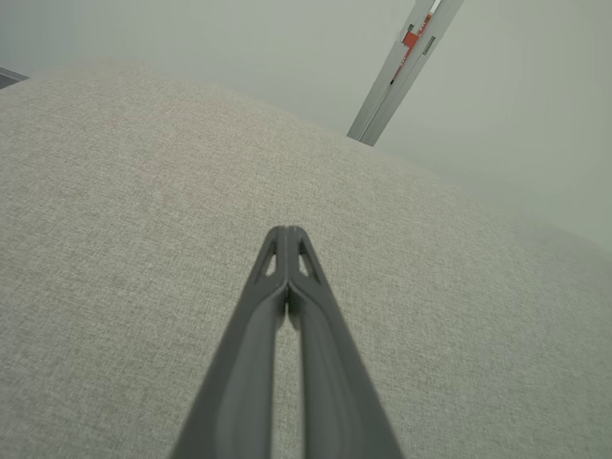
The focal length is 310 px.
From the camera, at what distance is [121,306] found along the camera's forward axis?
160 mm

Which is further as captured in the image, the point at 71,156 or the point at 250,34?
the point at 250,34

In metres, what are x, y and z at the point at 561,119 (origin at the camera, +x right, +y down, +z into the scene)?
(0.544, -0.235, 0.684)

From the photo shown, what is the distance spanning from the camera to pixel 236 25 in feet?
2.02

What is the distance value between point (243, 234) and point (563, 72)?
75.5 centimetres

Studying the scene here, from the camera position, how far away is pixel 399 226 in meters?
0.30

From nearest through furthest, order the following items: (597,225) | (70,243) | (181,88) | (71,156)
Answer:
(70,243) < (71,156) < (181,88) < (597,225)

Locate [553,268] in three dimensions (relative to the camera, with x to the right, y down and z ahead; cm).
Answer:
(28.1, 4.4, 37.2)

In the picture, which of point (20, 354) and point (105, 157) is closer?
point (20, 354)

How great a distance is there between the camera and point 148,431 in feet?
0.44

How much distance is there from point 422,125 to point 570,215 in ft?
1.54

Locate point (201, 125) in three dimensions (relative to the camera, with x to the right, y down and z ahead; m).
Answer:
(-0.106, -0.106, 0.303)

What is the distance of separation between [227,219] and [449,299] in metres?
0.19

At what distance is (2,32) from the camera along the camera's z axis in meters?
0.64

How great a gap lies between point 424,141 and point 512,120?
17.9 cm

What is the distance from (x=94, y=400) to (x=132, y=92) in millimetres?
301

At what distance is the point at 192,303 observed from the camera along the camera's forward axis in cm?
17.6

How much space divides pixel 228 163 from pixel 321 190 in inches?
3.56

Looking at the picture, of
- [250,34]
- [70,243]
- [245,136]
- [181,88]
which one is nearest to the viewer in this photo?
[70,243]

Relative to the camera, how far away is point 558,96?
656mm

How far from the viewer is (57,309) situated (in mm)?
146

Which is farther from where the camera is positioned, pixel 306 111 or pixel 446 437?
pixel 306 111

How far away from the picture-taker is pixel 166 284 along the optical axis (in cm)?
17.7
